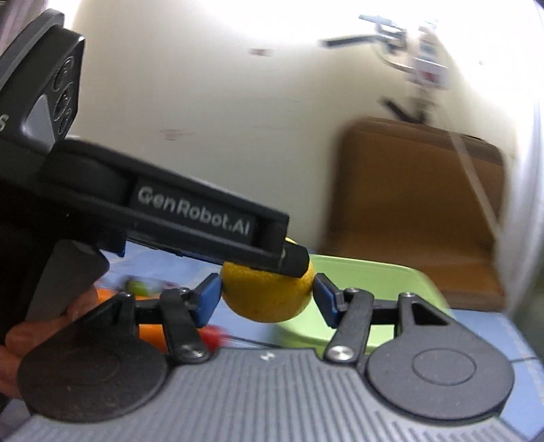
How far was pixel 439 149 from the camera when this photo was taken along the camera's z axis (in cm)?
35.9

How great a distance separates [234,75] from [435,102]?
39.6cm

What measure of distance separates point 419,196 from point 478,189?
5.33 inches

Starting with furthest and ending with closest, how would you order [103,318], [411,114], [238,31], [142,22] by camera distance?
[142,22] → [238,31] → [411,114] → [103,318]

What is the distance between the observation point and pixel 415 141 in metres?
0.371

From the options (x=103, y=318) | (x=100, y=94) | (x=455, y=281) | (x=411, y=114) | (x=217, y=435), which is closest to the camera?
(x=217, y=435)

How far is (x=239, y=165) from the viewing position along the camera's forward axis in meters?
0.509

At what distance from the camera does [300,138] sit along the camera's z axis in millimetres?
457

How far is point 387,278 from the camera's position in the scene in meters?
0.316

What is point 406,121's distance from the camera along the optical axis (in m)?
0.376

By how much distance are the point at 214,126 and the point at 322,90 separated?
233mm

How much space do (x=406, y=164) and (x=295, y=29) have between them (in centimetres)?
34.3

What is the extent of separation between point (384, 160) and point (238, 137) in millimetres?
286

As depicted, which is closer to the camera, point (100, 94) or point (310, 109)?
point (310, 109)

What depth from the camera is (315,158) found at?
459mm

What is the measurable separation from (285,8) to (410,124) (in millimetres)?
350

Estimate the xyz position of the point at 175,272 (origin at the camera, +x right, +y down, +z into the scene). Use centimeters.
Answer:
(-13.9, 8.0, 36.3)

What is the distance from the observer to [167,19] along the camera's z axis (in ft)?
1.515

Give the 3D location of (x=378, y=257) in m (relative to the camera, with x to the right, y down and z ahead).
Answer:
(0.210, 0.071, 0.438)

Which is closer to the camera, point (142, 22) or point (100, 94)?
point (142, 22)

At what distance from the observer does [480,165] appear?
33.9cm

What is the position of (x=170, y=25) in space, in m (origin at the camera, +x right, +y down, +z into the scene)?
(-0.244, -0.492, 0.465)

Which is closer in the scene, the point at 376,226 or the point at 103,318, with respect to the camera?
the point at 103,318
